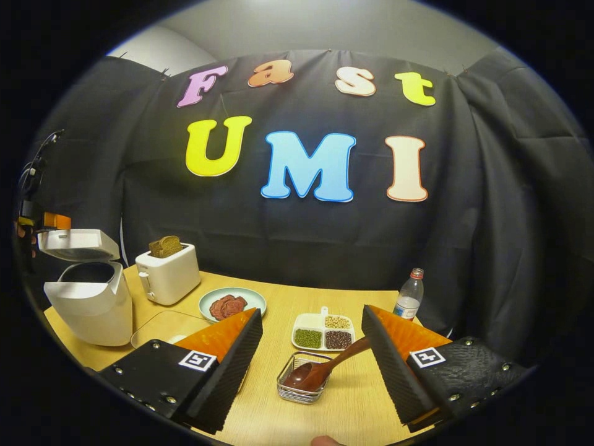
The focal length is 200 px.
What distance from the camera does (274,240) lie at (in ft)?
2.53

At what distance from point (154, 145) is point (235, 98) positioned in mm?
525

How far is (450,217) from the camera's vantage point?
592 millimetres

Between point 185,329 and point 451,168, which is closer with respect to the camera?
point 185,329

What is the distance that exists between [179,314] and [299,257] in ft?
1.64

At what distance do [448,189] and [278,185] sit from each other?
67.6cm

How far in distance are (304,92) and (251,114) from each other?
256 millimetres

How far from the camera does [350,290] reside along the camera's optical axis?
68.2 centimetres

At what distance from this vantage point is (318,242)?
74.4 cm

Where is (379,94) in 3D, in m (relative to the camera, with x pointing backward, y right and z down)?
(-0.636, 0.347, -0.642)

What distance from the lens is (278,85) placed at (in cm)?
70.0

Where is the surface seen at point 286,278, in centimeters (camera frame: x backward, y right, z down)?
(-78.1, -4.6, 25.6)

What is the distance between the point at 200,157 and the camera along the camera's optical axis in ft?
2.53

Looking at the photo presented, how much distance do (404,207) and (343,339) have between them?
558 millimetres

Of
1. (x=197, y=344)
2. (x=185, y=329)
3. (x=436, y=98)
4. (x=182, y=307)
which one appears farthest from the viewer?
(x=436, y=98)

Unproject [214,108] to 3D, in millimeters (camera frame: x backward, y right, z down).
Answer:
(-740, -406, -623)

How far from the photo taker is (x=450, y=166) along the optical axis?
1.919ft

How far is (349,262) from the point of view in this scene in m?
0.73

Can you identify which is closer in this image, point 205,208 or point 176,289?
point 176,289

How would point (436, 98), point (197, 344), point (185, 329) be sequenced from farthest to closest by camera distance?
1. point (436, 98)
2. point (185, 329)
3. point (197, 344)

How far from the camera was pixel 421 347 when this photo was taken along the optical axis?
0.07 metres

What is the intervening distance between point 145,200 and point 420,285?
1237mm

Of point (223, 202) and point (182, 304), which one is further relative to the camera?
point (223, 202)
